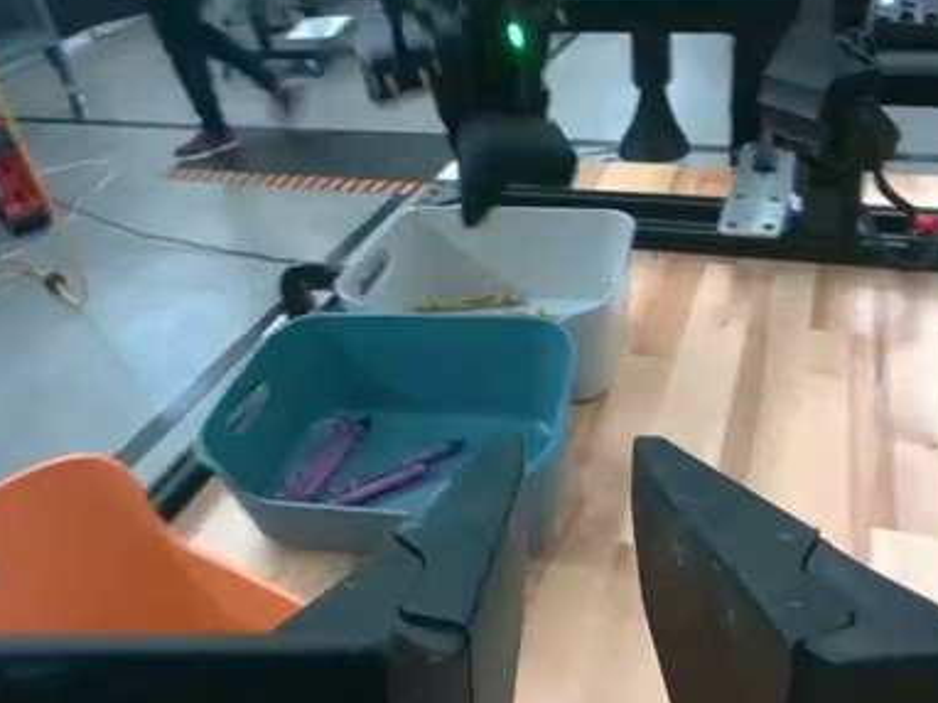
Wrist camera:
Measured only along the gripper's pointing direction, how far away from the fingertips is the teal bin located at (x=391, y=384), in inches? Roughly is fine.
About 16 in.

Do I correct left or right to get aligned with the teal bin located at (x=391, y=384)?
Left.

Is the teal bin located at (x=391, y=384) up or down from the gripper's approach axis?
Down.

